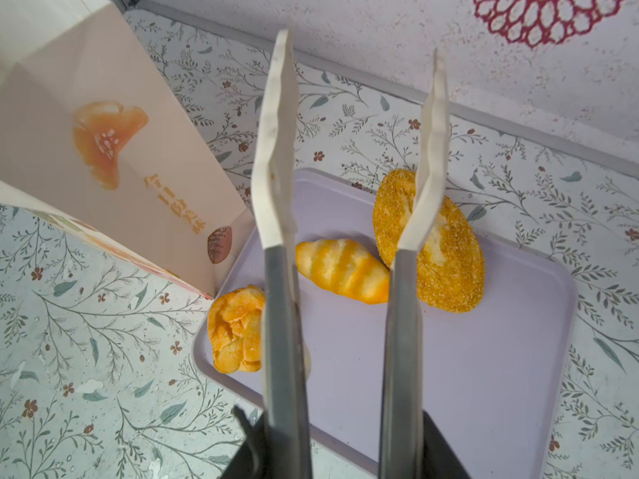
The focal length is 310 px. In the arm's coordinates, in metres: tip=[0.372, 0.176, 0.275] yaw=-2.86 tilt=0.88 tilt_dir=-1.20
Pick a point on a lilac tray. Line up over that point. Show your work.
Lilac tray: pixel (494, 352)
Where the gripper would land: (367, 403)
Error right in the picture: about 0.140 m
Error up in the picture: about 0.047 m
Picture right, in the arm's axes = (cos(yaw), sin(yaw)) = (cos(-2.86), sin(-2.86)) = (-0.961, -0.278)
Picture up, in the arm's axes = (-sin(yaw), cos(yaw)) = (0.278, -0.961)
Move = error right * picture right + error up * picture up = 0.140 * (-0.961, -0.278) + 0.047 * (0.278, -0.961) = (-0.121, -0.084) m
Target = tip + move = (0.372, 0.176) + (-0.121, -0.084) = (0.251, 0.092) m
Distance to move = sqrt((-0.121)^2 + (-0.084)^2) = 0.147 m
Lined up already (within 0.02 m)? 0.147 >= 0.02, so no
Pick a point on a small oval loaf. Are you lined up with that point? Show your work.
Small oval loaf: pixel (338, 264)
Where the gripper would land: (367, 403)
Error right in the picture: about -0.027 m
Error up in the picture: about 0.135 m
Picture right, in the arm's axes = (cos(yaw), sin(yaw)) = (cos(-2.86), sin(-2.86)) = (-0.961, -0.278)
Picture up, in the arm's axes = (-sin(yaw), cos(yaw)) = (0.278, -0.961)
Move = error right * picture right + error up * picture up = -0.027 * (-0.961, -0.278) + 0.135 * (0.278, -0.961) = (0.063, -0.122) m
Target = tip + move = (0.372, 0.176) + (0.063, -0.122) = (0.435, 0.054) m
Distance to move = sqrt(0.063^2 + (-0.122)^2) = 0.137 m
Lined up (within 0.02 m)? 0.137 >= 0.02, so no
